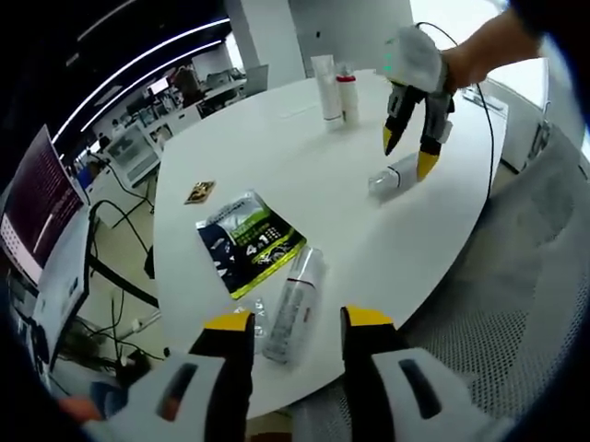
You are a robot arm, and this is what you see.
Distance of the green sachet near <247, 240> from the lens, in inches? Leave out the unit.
10.3
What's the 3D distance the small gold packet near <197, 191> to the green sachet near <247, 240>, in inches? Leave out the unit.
8.1
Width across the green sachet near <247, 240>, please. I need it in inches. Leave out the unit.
4.6
